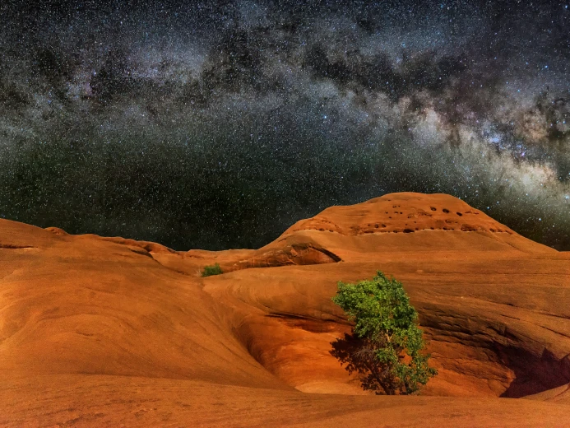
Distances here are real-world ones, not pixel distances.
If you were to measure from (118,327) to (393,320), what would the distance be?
36.2 feet

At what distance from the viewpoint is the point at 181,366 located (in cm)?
941

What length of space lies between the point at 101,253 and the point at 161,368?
13519 millimetres

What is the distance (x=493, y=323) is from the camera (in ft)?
48.2

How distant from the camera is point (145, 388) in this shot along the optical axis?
6518mm

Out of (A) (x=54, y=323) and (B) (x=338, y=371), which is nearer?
(A) (x=54, y=323)

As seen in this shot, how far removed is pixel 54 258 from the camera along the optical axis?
15.4 metres

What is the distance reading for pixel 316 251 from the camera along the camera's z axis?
31.6 metres

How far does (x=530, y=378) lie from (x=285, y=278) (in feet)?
42.7

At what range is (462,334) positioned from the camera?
50.9 feet

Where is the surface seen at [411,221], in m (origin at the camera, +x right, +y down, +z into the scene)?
(13.20, 0.86, 32.88)

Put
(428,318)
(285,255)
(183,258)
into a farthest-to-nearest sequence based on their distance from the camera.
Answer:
(183,258), (285,255), (428,318)

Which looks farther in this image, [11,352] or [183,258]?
[183,258]

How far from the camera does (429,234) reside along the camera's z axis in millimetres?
30749

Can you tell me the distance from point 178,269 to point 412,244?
27311mm

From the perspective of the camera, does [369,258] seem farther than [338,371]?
Yes

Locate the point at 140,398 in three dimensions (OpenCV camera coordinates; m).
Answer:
(-2.89, 3.69, 6.00)

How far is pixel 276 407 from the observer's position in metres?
6.06

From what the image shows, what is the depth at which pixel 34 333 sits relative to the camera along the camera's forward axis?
9061 mm

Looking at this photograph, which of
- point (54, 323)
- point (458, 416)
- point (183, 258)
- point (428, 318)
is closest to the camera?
point (458, 416)

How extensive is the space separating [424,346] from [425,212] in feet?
68.6

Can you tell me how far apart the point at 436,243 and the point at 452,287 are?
42.7ft

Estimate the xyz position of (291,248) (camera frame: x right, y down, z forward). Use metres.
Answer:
(0.67, 3.71, 33.13)
